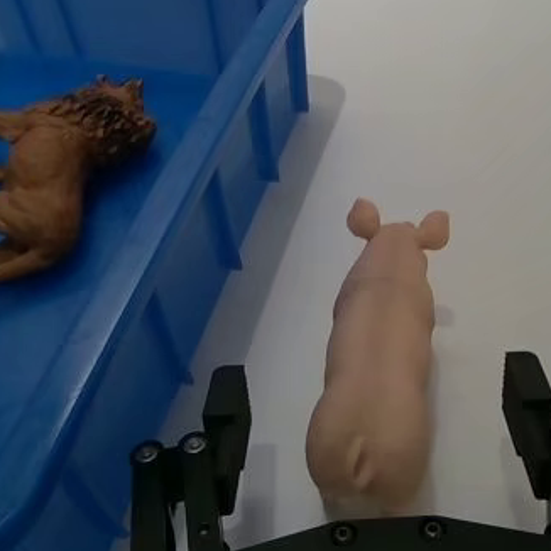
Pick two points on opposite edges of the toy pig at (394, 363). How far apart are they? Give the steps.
True size ≈ 2.7 cm
Edges: (327, 355), (433, 369)
Apparent size = sqrt((433 - 327)^2 + (369 - 355)^2) = 107 px
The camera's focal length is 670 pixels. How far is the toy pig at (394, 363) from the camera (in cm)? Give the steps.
Depth = focal length * true size / apparent size = 670 * 2.7 / 107 = 16.9 cm
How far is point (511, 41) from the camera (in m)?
0.35
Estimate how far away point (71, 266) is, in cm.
24.2
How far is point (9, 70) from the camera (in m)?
0.32
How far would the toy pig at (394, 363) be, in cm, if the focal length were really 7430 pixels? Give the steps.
Depth = focal length * true size / apparent size = 7430 * 2.7 / 107 = 187.5 cm
